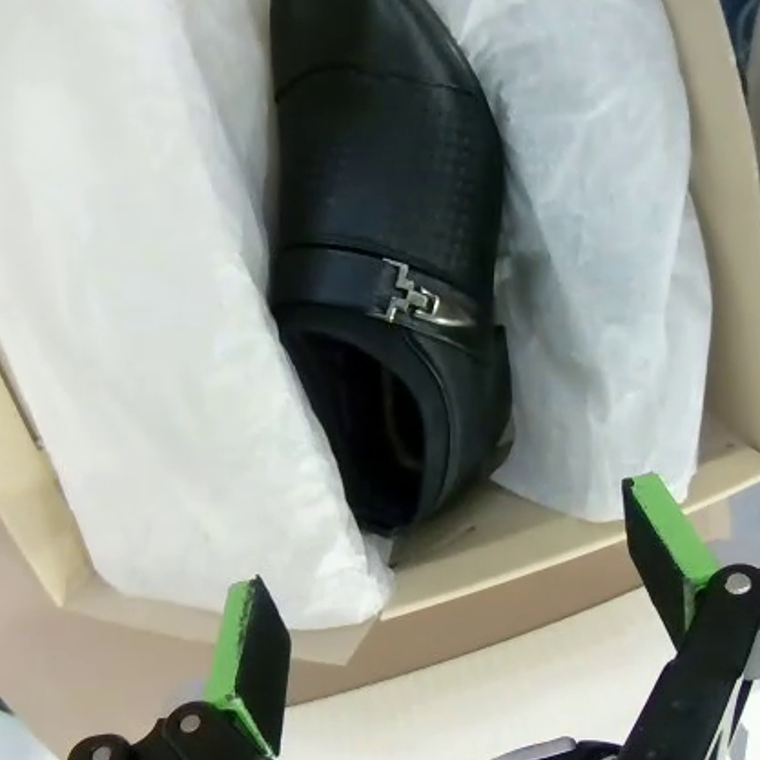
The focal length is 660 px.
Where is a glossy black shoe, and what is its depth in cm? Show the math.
Position in the image: (390, 148)
Edge pixels: (277, 233), (499, 225)
Apparent size = √((499 - 277)² + (233 - 225)²) = 222 px
True size ≈ 9.2 cm
Depth = focal length × true size / apparent size = 660 × 9.2 / 222 = 27.4 cm
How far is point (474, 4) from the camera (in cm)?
22.2
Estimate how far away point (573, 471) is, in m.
0.29
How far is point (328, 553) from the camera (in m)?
0.27
